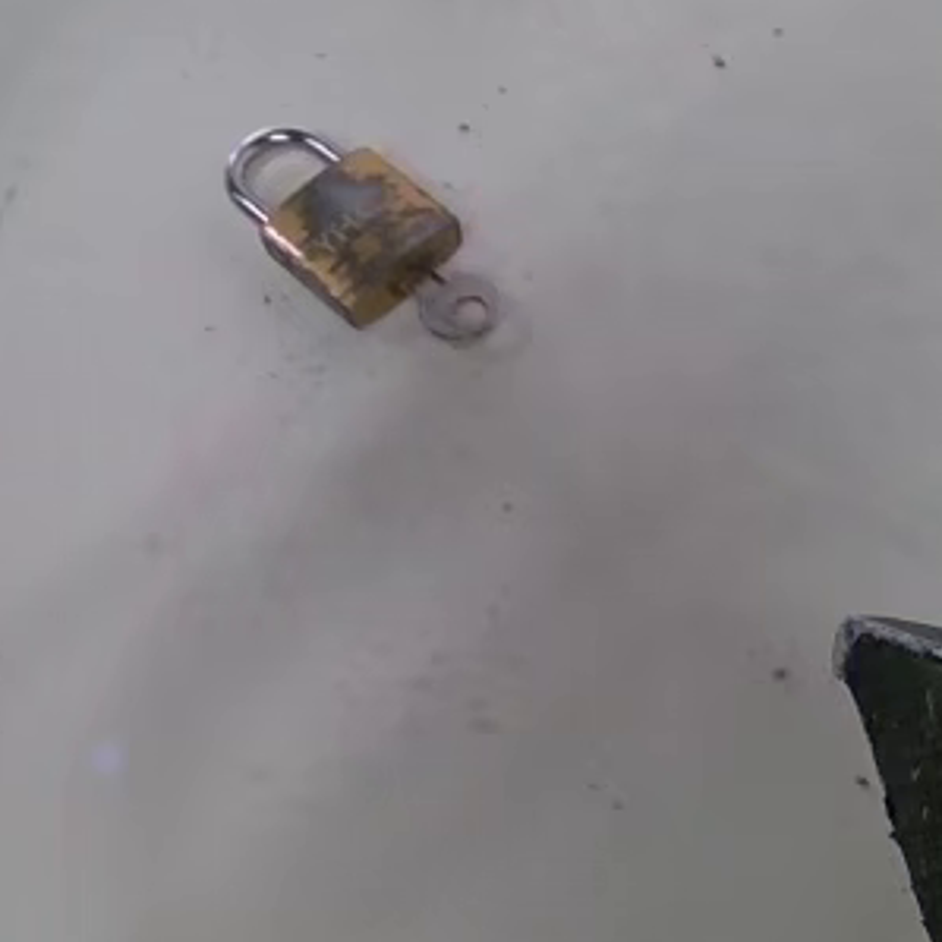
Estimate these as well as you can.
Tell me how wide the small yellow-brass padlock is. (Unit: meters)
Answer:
About 0.022 m.
